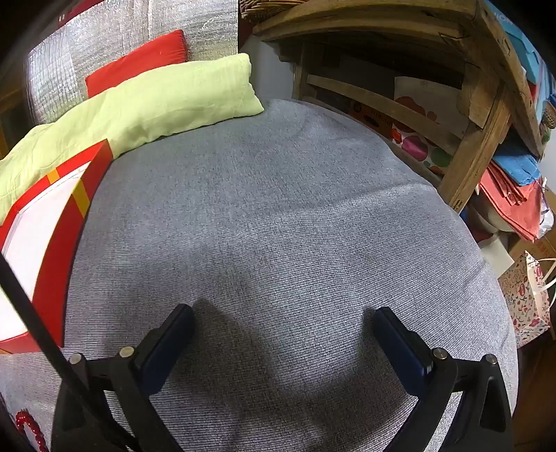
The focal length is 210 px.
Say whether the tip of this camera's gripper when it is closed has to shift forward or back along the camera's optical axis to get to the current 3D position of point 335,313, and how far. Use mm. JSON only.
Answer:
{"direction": "back", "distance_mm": 23}

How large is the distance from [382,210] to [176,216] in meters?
0.162

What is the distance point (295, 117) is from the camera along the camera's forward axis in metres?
0.267

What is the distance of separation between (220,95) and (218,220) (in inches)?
8.38

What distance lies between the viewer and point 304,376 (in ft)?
0.282

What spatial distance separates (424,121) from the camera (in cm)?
32.4

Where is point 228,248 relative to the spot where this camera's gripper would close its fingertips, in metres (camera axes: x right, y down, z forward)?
(-0.034, -0.034, 0.001)

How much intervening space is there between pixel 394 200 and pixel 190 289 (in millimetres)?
174

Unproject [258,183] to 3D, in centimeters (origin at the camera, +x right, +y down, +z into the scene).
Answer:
(-2.0, -5.2, 17.3)

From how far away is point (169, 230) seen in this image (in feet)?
0.458

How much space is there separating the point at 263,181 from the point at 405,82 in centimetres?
55.7

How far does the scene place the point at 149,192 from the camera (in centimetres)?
16.8

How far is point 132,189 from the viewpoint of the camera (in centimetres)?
17.2

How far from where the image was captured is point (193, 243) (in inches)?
5.24

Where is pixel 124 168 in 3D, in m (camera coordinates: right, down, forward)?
(-0.196, -0.095, 0.200)

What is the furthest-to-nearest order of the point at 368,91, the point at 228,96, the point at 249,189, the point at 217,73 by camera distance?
the point at 368,91, the point at 228,96, the point at 217,73, the point at 249,189

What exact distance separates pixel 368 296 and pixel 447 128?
0.415m

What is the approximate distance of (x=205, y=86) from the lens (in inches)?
8.52

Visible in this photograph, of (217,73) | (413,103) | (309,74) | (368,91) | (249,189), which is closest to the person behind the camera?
(249,189)

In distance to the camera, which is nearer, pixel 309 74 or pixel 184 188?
pixel 184 188

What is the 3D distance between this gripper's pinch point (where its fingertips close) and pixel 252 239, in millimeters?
45

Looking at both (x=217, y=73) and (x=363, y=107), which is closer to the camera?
(x=217, y=73)

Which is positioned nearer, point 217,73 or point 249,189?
point 249,189

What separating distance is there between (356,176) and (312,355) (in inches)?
6.37

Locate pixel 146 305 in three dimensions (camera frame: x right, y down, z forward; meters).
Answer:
(-0.079, 0.035, 0.103)

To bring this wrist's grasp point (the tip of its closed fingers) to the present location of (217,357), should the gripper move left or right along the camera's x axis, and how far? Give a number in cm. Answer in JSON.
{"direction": "left", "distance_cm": 3.2}

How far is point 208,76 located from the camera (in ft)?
0.689
